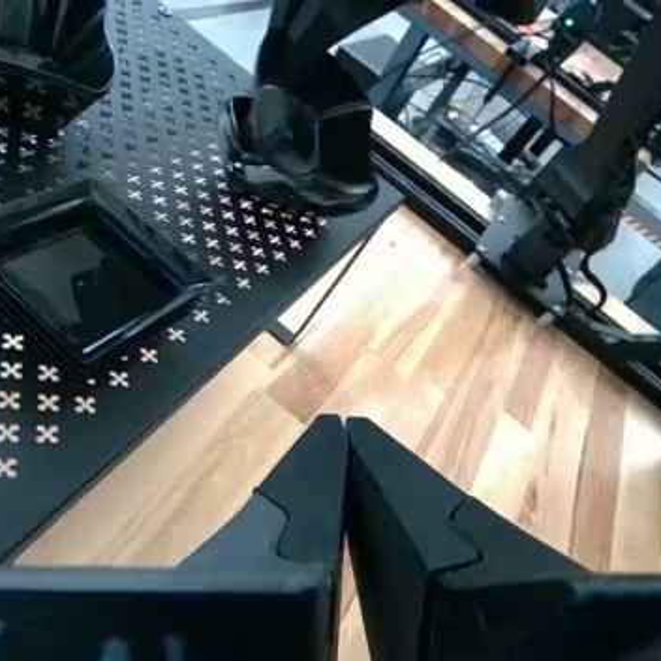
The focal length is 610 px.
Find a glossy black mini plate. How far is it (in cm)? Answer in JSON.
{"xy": [77, 271], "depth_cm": 21.3}
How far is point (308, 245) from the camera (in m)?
0.31
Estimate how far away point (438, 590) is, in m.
0.06
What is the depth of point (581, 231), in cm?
66.0
